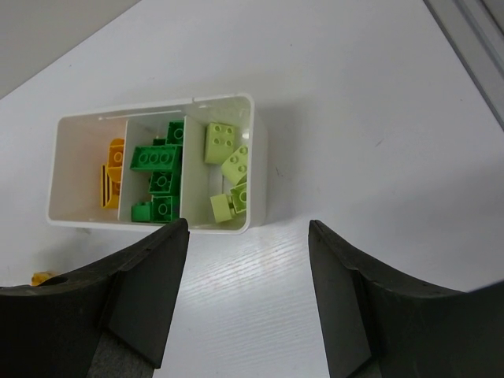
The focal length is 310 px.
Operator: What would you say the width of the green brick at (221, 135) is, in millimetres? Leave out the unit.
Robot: 35
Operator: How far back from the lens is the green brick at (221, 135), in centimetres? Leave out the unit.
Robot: 38.4
